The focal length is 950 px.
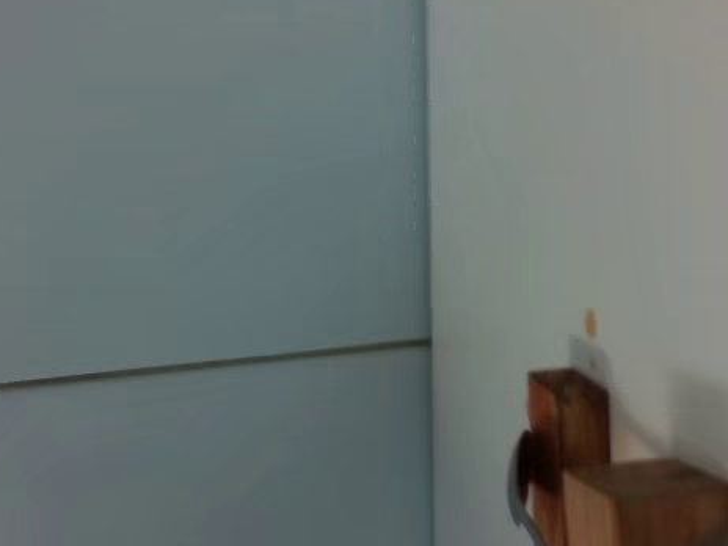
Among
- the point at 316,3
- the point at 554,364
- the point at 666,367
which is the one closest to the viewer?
the point at 666,367

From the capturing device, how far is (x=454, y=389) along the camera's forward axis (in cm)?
46.5

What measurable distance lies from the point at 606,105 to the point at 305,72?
229 mm

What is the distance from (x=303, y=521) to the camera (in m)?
0.517

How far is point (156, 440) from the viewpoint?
1.610 feet

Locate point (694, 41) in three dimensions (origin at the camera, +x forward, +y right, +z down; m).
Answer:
(0.217, 0.075, -0.053)

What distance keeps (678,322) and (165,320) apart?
0.302 m

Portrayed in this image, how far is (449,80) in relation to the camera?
436 mm

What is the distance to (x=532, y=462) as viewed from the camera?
0.303m

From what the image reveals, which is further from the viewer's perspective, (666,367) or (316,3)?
(316,3)

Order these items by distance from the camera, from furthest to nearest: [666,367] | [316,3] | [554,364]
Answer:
[316,3] > [554,364] > [666,367]

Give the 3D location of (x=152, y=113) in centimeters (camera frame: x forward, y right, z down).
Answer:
(46.0, -10.1, -7.6)

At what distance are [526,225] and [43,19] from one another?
24.8 cm

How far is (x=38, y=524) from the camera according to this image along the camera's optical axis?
48.8 centimetres

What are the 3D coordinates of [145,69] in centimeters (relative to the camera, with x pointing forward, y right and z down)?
(45.5, -10.3, -9.6)

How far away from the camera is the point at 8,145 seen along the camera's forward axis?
451 millimetres

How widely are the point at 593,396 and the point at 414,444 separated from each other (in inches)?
9.65

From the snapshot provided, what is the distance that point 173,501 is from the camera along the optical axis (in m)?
0.500

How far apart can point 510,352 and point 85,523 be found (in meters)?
0.252

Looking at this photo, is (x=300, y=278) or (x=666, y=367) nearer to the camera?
(x=666, y=367)

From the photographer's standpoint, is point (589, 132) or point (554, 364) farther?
point (554, 364)

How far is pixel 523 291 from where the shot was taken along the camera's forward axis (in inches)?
13.91
